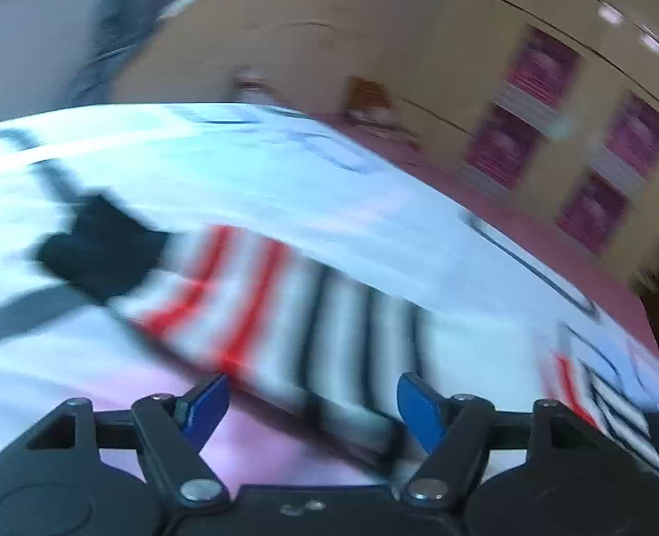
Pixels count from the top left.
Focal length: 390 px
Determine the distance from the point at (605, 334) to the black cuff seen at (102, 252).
59.4 cm.
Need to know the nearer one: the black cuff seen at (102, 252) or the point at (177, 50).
The black cuff seen at (102, 252).
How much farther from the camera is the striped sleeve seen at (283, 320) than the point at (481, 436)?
13.5 cm.
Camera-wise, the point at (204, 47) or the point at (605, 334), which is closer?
The point at (605, 334).
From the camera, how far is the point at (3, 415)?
10.2 cm.
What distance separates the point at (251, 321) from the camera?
20.0 cm.
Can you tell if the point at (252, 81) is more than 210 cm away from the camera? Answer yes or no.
No.
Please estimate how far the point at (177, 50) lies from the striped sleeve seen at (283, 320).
88.9 cm.
